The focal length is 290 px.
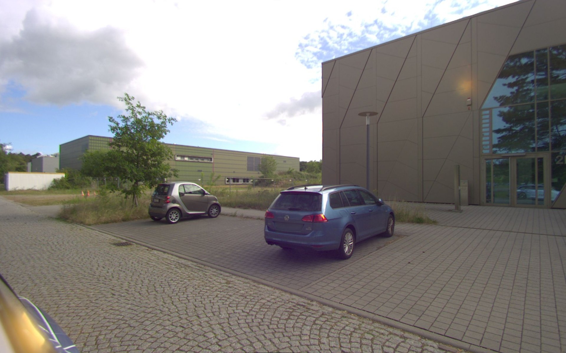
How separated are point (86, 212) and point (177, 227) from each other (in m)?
4.51

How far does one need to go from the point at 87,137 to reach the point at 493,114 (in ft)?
212

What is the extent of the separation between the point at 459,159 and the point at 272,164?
56696 mm

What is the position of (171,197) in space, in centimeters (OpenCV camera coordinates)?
(-407, 82, 1113)

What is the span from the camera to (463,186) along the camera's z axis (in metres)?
14.9

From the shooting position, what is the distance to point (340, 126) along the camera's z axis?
2078 cm

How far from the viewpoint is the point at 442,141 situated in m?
16.4

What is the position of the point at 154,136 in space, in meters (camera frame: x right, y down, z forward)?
(-6.00, -1.82, 14.16)

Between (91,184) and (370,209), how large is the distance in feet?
161

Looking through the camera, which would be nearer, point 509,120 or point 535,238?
point 535,238

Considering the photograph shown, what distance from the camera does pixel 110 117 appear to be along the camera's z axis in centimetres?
1338

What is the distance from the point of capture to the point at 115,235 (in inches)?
358

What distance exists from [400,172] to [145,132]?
1439 cm

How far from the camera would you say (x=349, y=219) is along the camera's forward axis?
19.4 ft

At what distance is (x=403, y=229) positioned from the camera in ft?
29.8

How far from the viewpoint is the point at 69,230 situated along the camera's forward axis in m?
9.96

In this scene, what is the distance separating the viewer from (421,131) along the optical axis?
56.3ft

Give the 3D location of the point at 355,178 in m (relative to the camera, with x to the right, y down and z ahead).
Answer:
(5.18, 0.18, 19.93)

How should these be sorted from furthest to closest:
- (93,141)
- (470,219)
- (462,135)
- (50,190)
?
(93,141) > (50,190) > (462,135) > (470,219)

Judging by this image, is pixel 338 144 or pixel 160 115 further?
pixel 338 144

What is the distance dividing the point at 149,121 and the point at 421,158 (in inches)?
586

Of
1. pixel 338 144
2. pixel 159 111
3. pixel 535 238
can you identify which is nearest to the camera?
pixel 535 238

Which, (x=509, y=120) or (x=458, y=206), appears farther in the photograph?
(x=509, y=120)
